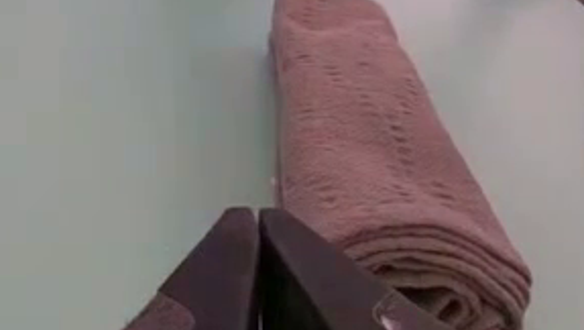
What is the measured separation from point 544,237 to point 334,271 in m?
0.300

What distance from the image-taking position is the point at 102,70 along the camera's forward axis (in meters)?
0.404

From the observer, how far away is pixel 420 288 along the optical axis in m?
0.265

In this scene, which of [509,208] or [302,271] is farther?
[509,208]

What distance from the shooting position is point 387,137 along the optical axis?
12.18 inches

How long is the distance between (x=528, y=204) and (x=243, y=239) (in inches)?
12.35

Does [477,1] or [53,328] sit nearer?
[53,328]

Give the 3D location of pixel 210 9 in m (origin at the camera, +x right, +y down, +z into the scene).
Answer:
(-0.065, -0.122, 0.508)

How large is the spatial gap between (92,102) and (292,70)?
12.0 centimetres

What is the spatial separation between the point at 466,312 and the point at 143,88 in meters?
0.227

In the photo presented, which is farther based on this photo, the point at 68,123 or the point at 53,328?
the point at 68,123

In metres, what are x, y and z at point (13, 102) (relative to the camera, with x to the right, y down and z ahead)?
(-0.160, -0.035, 0.358)

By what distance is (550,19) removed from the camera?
609 mm

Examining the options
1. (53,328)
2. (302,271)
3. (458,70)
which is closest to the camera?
(302,271)

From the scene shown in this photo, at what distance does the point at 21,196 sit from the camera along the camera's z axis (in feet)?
0.979

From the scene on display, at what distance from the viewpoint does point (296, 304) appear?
82 millimetres

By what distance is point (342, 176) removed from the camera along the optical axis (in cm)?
27.6

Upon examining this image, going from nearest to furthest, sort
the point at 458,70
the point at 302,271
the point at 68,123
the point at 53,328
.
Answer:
the point at 302,271
the point at 53,328
the point at 68,123
the point at 458,70

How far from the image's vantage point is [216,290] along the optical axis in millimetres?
76

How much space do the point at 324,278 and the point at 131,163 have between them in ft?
0.888

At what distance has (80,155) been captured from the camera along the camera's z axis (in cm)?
33.2

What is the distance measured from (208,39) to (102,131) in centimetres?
14.1

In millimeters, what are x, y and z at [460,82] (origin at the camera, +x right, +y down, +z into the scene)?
(116, -58, 479)
